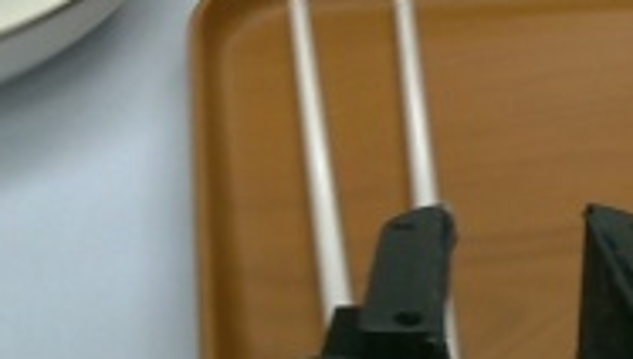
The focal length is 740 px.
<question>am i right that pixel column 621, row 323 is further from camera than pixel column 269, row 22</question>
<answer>no</answer>
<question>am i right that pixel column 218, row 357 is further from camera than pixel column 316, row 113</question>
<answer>no</answer>
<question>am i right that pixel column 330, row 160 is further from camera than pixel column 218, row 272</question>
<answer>yes</answer>
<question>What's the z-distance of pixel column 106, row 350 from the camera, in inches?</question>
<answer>6.2</answer>
